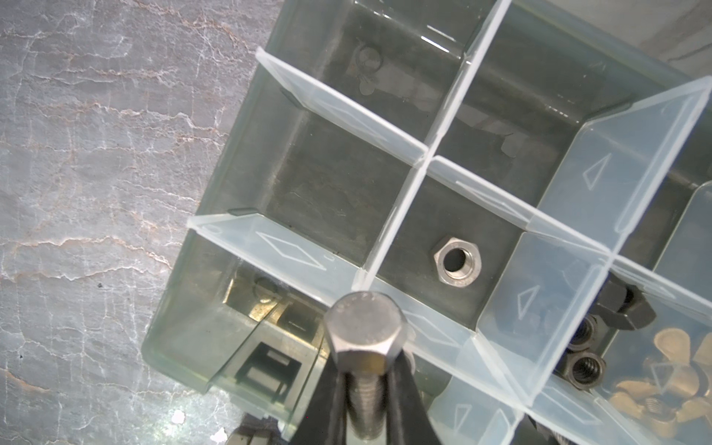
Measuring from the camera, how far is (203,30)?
14.8 centimetres

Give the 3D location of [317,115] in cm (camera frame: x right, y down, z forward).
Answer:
(-2.7, -5.3, 14.3)

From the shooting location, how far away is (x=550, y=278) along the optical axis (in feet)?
0.362

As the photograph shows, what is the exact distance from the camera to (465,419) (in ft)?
0.395

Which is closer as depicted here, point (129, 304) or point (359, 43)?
point (359, 43)

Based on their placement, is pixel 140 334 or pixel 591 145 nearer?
pixel 591 145

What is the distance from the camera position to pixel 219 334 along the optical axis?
138 millimetres

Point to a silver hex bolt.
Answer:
(363, 335)

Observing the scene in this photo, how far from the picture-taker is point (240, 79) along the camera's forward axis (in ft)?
0.488

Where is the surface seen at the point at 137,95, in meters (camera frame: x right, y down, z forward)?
(-0.138, -0.067, 0.152)

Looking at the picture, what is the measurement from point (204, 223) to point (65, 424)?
20.2cm

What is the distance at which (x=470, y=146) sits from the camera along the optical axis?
0.143 meters

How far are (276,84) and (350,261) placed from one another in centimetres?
9.4

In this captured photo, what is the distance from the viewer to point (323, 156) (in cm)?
14.6

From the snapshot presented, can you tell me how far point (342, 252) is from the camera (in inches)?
5.90

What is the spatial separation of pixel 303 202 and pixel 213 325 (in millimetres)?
82

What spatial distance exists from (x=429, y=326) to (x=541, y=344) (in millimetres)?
44
